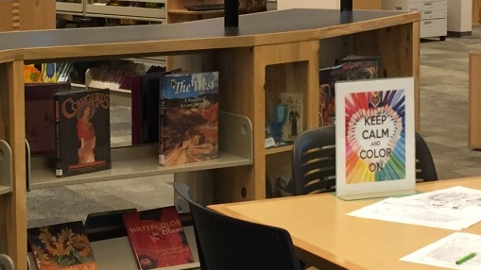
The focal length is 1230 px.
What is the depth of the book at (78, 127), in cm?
468.8
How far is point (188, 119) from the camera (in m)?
4.848
